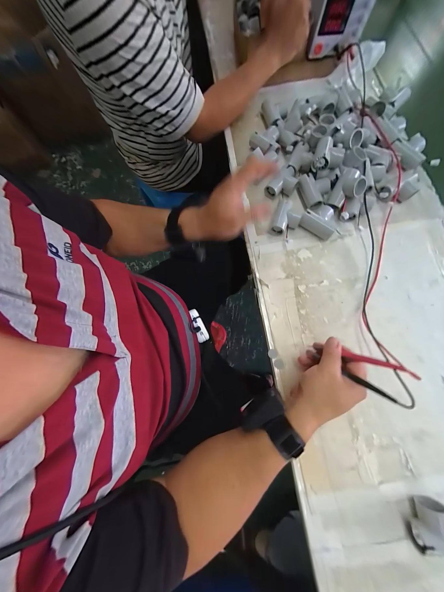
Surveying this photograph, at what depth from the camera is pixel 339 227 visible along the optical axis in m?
0.431

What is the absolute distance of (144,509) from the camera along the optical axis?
0.212 meters

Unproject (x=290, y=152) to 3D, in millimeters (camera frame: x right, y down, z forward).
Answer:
(168, -353, 480)

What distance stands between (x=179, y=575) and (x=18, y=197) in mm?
446

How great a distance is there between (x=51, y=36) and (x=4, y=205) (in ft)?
5.531

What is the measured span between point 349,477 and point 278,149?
0.672 m

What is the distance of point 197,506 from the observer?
245 mm

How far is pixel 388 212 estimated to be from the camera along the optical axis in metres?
0.429

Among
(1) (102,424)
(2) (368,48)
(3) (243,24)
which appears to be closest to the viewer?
(1) (102,424)

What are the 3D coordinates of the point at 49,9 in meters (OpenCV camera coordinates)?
(-0.291, -0.485, 0.330)

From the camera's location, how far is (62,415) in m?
0.155

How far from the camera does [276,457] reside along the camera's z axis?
0.857 feet

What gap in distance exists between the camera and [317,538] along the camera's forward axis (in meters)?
0.295

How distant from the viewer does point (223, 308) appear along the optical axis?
1.139 metres

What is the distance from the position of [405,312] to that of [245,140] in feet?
1.880

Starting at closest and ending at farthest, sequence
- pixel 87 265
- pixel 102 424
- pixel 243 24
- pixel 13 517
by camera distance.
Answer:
pixel 13 517 < pixel 102 424 < pixel 87 265 < pixel 243 24

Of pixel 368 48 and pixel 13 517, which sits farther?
pixel 368 48

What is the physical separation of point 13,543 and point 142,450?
125mm

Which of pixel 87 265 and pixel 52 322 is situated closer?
pixel 52 322

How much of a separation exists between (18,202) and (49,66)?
1.765 metres

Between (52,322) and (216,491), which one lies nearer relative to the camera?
(52,322)

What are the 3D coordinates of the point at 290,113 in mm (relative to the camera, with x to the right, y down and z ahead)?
(177, -472, 505)

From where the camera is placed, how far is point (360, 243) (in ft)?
1.354
